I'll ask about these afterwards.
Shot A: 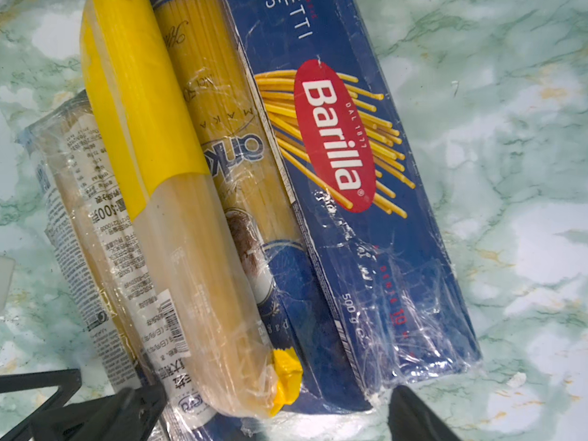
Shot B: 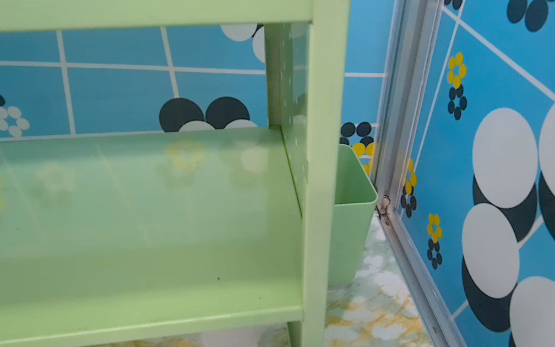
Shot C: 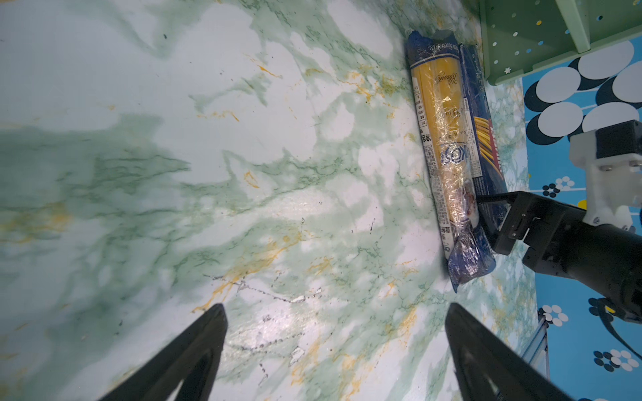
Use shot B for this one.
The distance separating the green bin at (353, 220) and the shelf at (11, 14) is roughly 10.0 inches.
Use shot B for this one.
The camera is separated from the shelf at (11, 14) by 4.3 inches.
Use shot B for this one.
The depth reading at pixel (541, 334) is 10.7 inches.
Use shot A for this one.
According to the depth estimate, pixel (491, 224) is 8.0 inches from the camera.
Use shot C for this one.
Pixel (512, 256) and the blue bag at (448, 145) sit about 13.3 inches from each other.
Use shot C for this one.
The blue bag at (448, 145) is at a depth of 10.2 inches.
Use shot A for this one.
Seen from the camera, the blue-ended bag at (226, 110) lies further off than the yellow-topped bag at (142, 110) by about 1.1 inches.
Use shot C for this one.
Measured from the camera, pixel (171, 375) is 2.6 inches away.
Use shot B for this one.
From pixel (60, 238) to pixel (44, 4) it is 6.9 inches.
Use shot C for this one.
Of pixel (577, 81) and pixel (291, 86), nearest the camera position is pixel (291, 86).
